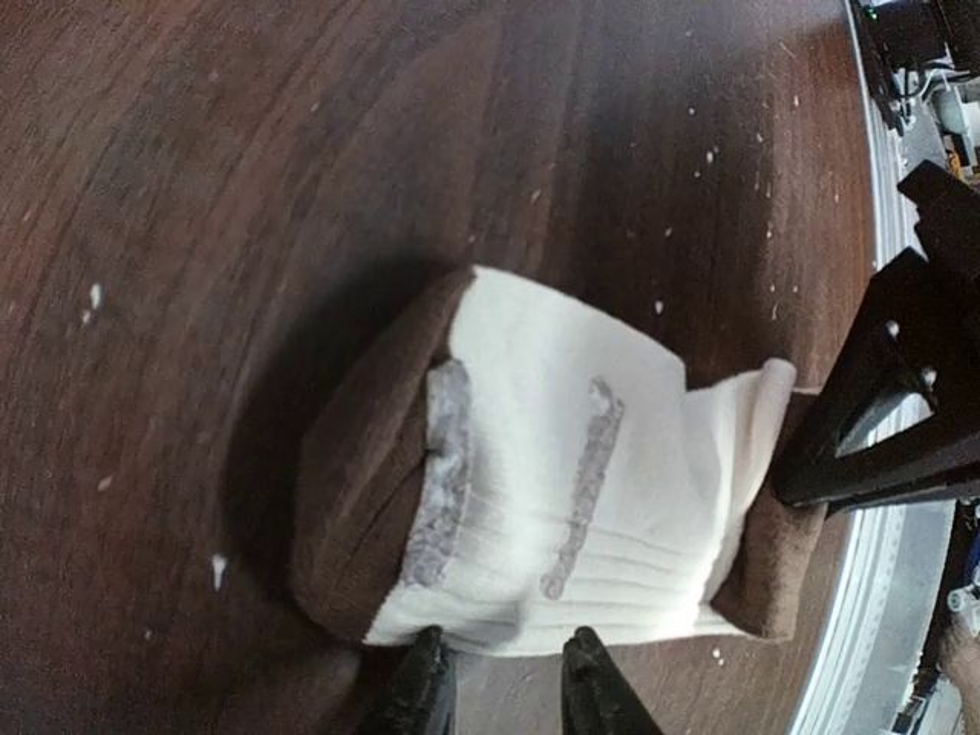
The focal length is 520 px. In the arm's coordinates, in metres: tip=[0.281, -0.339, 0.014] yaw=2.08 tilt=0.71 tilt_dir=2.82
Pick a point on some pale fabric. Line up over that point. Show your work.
Pale fabric: pixel (692, 452)
Going straight down, the gripper lands at: (506, 648)
Gap right in the picture ≈ 0.057 m
Gap up in the picture ≈ 0.036 m
Picture right, in the arm's axes = (cos(yaw), sin(yaw)) = (cos(2.08), sin(2.08)) = (-0.487, 0.873)
Picture up, in the arm's axes = (-sin(yaw), cos(yaw)) = (-0.873, -0.487)
Move = gap right × picture right + gap up × picture up = 0.057 × (-0.487, 0.873) + 0.036 × (-0.873, -0.487) = (-0.059, 0.032) m
Target = tip + move = (0.281, -0.339) + (-0.059, 0.032) = (0.222, -0.307) m
Distance to move = √((-0.059)² + 0.032²) = 0.067 m
Lined up to begin with (within 0.02 m)? 0.067 ≥ 0.02, so no
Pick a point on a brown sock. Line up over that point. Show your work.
Brown sock: pixel (362, 466)
Going straight down, the gripper lands at: (506, 648)
Gap right in the picture ≈ -0.028 m
Gap up in the picture ≈ 0.040 m
Picture right, in the arm's axes = (cos(yaw), sin(yaw)) = (cos(2.08), sin(2.08)) = (-0.487, 0.873)
Picture up, in the arm's axes = (-sin(yaw), cos(yaw)) = (-0.873, -0.487)
Move = gap right × picture right + gap up × picture up = -0.028 × (-0.487, 0.873) + 0.040 × (-0.873, -0.487) = (-0.021, -0.044) m
Target = tip + move = (0.281, -0.339) + (-0.021, -0.044) = (0.260, -0.383) m
Distance to move = √((-0.021)² + (-0.044)²) = 0.049 m
Lined up to begin with (within 0.02 m)? 0.049 ≥ 0.02, so no
